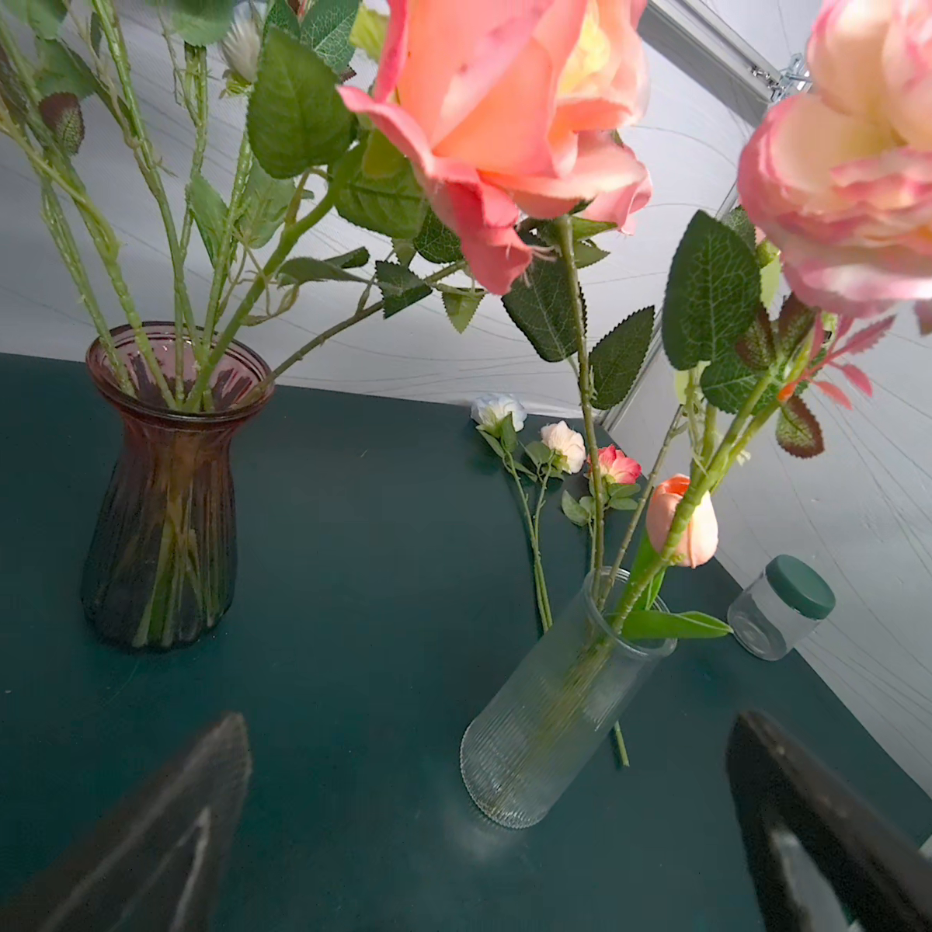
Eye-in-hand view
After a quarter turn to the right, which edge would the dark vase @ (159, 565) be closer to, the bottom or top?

top

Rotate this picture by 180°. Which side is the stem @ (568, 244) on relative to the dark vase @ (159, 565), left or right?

left

